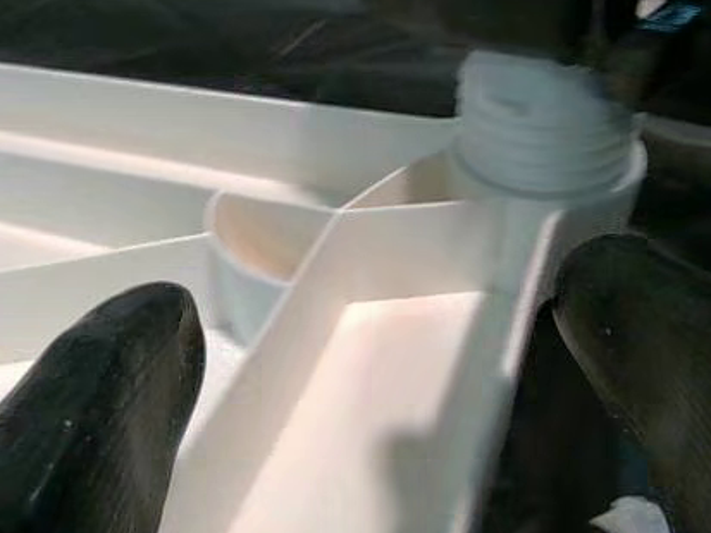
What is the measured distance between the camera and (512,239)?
0.196 metres

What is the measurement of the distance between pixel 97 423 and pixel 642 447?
0.207 feet

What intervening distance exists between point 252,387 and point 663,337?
0.324ft

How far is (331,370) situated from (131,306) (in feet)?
0.334

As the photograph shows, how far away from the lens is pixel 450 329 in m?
0.193

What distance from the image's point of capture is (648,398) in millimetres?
85

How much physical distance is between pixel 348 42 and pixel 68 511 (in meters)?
0.321

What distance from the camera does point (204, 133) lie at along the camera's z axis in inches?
9.91

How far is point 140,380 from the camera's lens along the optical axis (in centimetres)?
7.7

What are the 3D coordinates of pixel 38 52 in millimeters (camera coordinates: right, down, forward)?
(-175, -118, 371)

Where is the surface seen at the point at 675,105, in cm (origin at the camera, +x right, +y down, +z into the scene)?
(6.8, -3.4, 14.8)

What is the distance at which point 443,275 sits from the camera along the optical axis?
0.200 m

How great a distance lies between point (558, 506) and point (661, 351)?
8.8 centimetres

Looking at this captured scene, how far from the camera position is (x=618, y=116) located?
182 mm

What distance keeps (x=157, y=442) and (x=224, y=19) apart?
0.341 m

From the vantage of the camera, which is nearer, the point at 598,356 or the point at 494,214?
the point at 598,356

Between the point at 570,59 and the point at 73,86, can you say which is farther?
the point at 73,86

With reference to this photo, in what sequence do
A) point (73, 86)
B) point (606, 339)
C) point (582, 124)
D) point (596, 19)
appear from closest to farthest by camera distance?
point (606, 339)
point (596, 19)
point (582, 124)
point (73, 86)

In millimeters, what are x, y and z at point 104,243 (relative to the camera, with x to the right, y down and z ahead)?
(-84, -8, 231)

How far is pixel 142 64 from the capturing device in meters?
0.347

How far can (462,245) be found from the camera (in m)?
0.197

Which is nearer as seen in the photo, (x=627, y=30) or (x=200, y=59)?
(x=627, y=30)

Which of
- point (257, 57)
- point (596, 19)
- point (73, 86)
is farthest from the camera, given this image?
point (257, 57)
